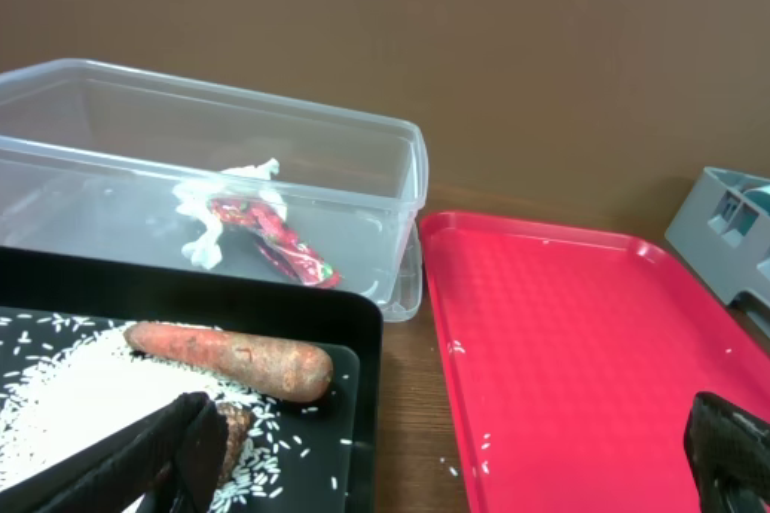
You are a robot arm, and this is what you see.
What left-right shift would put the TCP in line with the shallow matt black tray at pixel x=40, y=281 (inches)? left: 10.2 in
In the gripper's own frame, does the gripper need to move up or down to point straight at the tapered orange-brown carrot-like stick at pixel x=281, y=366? down
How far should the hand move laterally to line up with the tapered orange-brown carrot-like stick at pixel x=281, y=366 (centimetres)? left: 9.9 cm
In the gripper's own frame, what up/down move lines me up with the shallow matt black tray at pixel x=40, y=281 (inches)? down: 3.1 in
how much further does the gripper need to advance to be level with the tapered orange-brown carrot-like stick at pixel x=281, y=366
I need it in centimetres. roughly 14.6 cm
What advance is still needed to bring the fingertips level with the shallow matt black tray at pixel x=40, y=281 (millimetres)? roughly 187 mm
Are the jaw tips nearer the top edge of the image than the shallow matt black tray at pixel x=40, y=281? no
